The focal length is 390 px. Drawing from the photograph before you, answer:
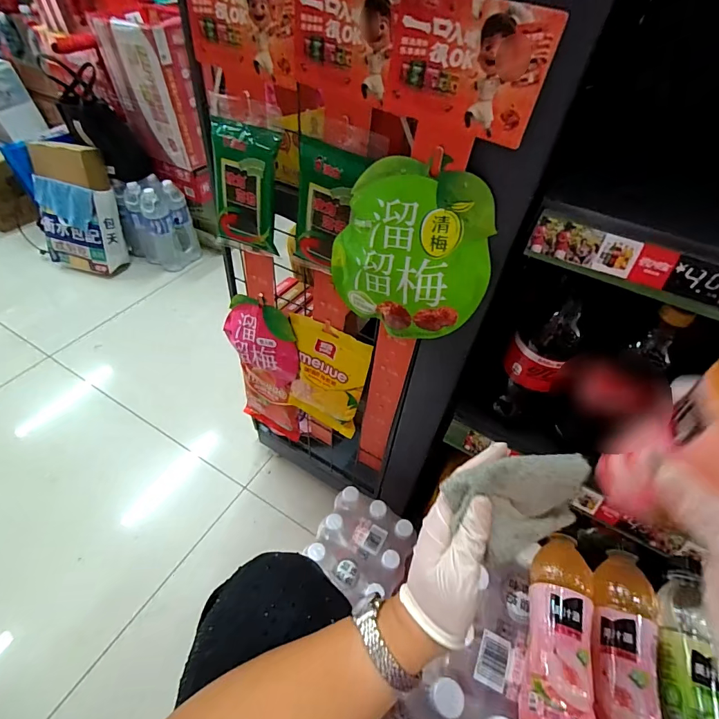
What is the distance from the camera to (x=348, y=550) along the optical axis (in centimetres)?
68.5

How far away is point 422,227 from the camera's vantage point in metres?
0.365

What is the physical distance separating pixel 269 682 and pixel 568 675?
289 mm

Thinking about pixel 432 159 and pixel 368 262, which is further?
pixel 368 262

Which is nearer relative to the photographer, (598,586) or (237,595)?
(237,595)

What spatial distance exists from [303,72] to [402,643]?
1.602ft

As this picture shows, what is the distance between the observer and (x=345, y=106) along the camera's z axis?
0.367 m

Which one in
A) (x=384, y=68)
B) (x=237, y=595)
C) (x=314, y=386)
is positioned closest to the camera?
(x=384, y=68)

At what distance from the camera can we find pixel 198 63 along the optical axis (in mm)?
418

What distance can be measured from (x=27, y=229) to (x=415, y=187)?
1.879m

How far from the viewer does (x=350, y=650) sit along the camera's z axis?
0.971 ft

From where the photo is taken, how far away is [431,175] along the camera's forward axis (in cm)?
34.9

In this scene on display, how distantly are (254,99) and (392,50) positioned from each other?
6.62 inches

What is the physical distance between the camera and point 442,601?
0.276 meters

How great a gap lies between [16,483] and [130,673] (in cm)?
85.2

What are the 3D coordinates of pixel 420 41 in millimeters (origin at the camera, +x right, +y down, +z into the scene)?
(47, -242, 300)

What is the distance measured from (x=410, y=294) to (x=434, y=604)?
26.5cm

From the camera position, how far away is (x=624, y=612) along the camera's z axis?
1.371 feet

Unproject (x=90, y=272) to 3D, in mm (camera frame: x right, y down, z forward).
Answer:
(-992, -322, 1453)

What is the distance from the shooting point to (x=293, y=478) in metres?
1.045

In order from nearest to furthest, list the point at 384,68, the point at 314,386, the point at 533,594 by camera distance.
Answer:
the point at 384,68 → the point at 533,594 → the point at 314,386

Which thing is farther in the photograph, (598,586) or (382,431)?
(382,431)

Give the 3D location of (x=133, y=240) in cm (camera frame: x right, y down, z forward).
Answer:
(-86.4, -45.5, 150.5)
